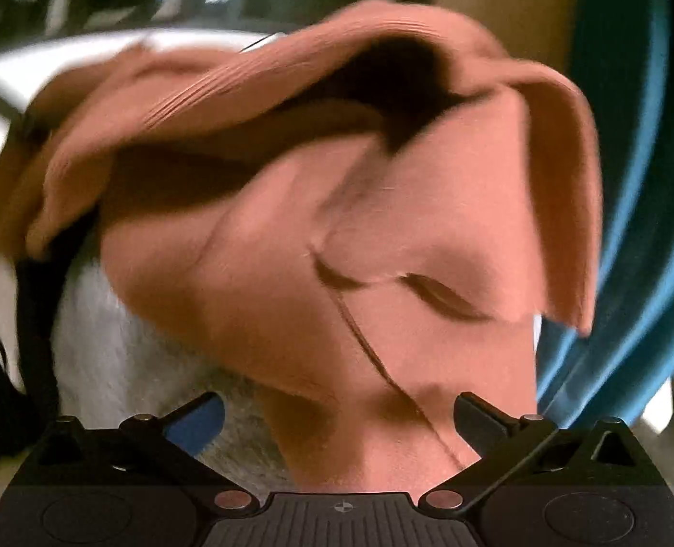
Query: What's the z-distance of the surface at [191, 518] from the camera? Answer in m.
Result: Roughly 0.043 metres.
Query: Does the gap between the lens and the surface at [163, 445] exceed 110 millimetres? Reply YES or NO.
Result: NO
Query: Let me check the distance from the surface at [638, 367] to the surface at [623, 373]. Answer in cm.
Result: Best guess: 2.0 centimetres.
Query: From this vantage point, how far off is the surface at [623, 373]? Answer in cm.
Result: Depth: 29.3 centimetres.
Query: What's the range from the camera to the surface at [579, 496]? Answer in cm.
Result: It's roughly 4.3 centimetres from the lens.
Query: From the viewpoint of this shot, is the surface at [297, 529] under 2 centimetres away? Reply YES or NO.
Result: NO
